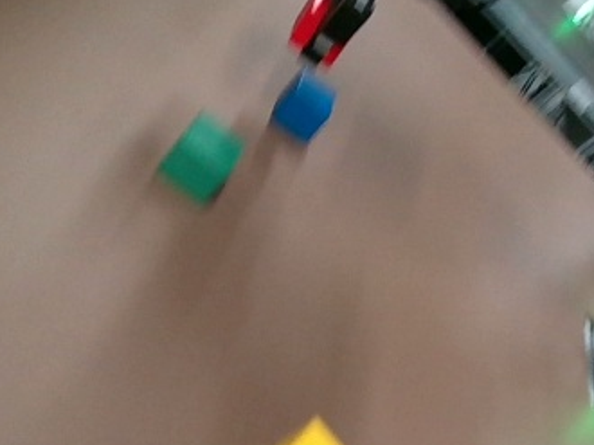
**Question:** Between the green cube at x=204, y=155 and the image centre, which has the larger pixel x-coordinate, the centre or the object?
**Answer:** the centre

**Question:** Were the wrist camera rolled upside down about its lens axis, would the green cube at x=204, y=155 show up to the left or right of the blue block at x=305, y=108?
**Answer:** right

